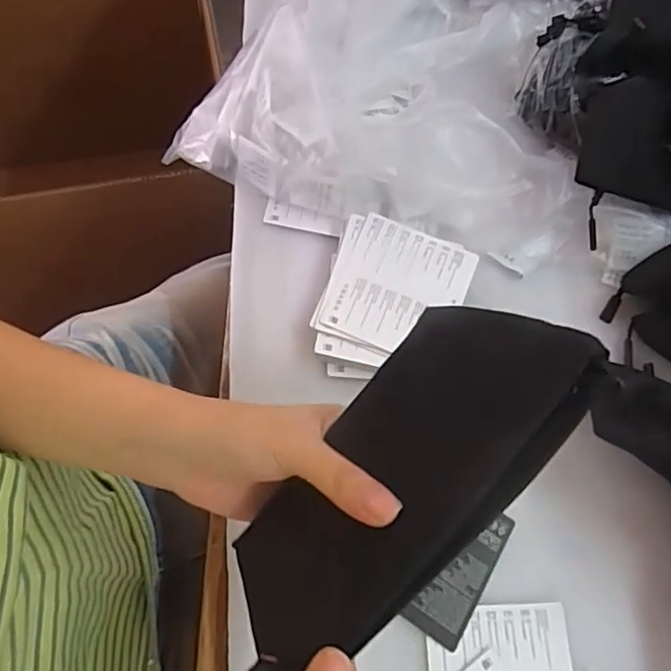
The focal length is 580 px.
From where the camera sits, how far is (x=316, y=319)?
413 millimetres

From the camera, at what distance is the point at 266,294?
1.423 feet

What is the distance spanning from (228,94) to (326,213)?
12.7 cm

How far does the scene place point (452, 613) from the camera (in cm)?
37.6

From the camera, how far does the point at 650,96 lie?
446mm

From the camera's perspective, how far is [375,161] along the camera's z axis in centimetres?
41.2

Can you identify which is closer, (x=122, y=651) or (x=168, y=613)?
(x=122, y=651)

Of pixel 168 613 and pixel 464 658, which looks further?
pixel 168 613

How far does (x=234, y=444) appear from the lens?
27.9 centimetres

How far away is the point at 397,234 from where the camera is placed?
0.443 m

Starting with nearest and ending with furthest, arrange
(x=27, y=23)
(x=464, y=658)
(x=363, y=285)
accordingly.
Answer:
(x=464, y=658) < (x=363, y=285) < (x=27, y=23)

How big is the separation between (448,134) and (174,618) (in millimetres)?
405

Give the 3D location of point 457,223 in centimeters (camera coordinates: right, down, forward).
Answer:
(9.6, -8.9, 45.8)

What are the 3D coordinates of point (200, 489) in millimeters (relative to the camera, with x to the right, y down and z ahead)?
(-68, 77, 296)

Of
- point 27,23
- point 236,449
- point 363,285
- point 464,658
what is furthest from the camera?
point 27,23

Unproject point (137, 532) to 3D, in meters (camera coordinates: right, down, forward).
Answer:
(-0.132, 0.130, 0.395)

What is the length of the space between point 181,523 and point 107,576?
0.380 ft

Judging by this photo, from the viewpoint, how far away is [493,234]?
0.458 metres

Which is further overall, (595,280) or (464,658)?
(595,280)

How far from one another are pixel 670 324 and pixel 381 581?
31.2 cm

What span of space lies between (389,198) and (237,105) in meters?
0.143

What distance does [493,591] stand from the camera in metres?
0.384

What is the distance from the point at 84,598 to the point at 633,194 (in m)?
0.473
